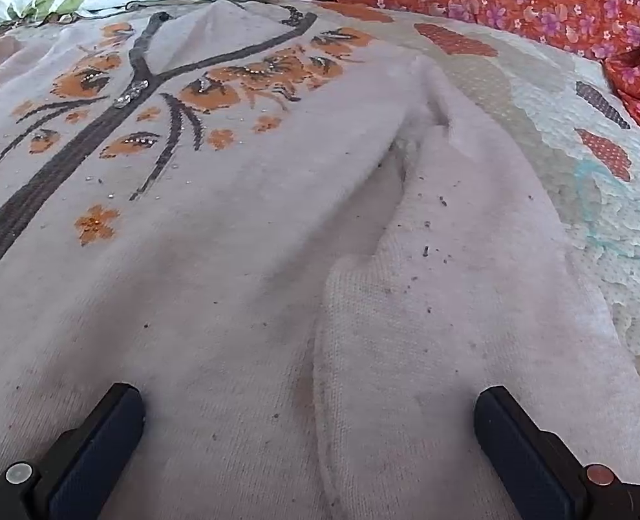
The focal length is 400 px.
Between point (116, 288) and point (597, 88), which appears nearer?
point (116, 288)

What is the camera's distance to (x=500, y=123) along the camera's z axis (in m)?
0.24

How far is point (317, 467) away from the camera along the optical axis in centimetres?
9.3

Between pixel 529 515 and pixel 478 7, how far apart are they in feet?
1.78

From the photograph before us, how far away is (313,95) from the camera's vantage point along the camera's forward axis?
0.702ft

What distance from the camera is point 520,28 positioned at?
426 mm

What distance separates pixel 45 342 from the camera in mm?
99

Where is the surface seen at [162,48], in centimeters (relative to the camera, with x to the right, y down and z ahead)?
(-11.2, -15.3, 24.0)

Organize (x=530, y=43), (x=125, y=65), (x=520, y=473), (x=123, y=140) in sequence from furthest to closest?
1. (x=530, y=43)
2. (x=125, y=65)
3. (x=123, y=140)
4. (x=520, y=473)

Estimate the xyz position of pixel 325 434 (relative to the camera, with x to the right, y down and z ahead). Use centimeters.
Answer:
(0.2, 4.5, 9.6)

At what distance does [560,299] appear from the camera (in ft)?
0.47

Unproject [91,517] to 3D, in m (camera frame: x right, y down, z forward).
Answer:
(-0.050, 0.056, 0.062)

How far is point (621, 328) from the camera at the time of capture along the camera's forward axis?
144 millimetres

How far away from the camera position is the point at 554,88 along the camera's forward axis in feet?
0.99

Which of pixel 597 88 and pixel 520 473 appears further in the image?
pixel 597 88

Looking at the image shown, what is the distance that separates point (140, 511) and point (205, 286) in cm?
7.2

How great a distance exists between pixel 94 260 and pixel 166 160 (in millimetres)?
61

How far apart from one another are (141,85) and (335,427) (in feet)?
0.71

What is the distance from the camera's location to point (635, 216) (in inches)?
8.09

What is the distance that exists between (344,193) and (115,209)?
0.09m

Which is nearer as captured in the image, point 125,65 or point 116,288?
point 116,288

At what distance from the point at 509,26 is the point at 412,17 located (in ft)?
0.54

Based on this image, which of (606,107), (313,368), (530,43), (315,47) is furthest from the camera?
(530,43)
